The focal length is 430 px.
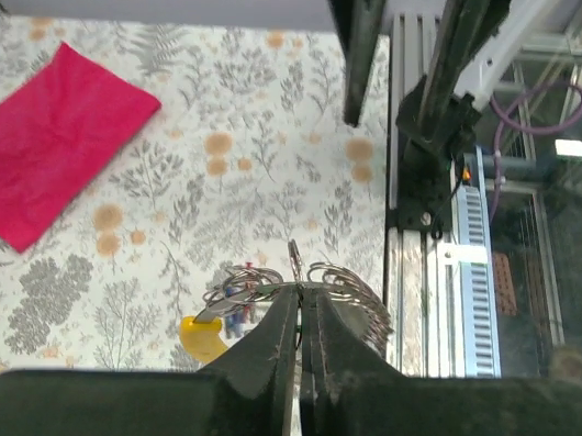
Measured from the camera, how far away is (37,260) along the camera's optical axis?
550 mm

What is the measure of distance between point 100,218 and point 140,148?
11.8 cm

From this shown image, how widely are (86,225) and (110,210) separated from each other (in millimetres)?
36

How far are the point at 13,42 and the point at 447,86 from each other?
0.85 meters

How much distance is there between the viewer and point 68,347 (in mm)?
495

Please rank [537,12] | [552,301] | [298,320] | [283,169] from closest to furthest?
[298,320] < [537,12] < [552,301] < [283,169]

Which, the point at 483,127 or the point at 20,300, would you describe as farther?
the point at 483,127

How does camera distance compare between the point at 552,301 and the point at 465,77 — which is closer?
the point at 465,77

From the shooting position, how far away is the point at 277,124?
0.64m

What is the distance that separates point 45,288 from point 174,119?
11.54 inches

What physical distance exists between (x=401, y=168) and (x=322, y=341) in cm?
51.3

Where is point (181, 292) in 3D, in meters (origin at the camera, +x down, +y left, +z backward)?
(0.091, 0.133, -0.521)

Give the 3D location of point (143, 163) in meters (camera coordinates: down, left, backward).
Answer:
(-0.077, 0.208, -0.617)

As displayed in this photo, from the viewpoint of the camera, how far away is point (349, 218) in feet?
1.84

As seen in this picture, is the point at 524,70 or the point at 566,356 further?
the point at 524,70

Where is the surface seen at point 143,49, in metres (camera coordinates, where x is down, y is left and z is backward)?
(-0.277, 0.244, -0.729)

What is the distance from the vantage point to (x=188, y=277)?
0.53 meters

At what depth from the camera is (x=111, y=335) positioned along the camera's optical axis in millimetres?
500

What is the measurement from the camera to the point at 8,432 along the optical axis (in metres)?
0.03

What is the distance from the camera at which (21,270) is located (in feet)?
1.79

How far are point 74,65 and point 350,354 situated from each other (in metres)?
0.76

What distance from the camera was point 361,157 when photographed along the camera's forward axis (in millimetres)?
606

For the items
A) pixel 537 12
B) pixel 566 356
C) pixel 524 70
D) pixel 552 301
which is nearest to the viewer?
pixel 537 12
